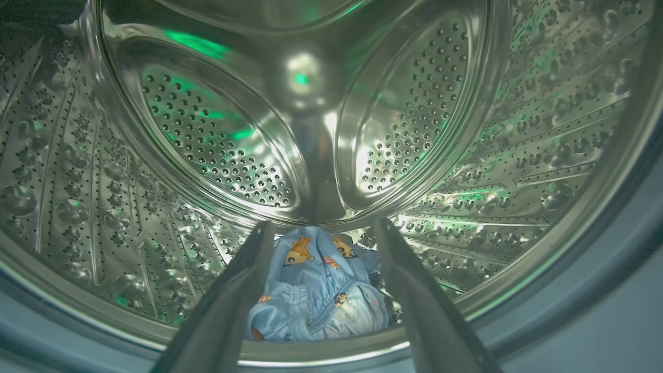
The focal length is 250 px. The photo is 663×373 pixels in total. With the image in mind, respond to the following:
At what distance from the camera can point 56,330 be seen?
0.386 ft

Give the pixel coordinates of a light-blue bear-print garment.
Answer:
(316, 289)

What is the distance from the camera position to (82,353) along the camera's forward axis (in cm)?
12.1
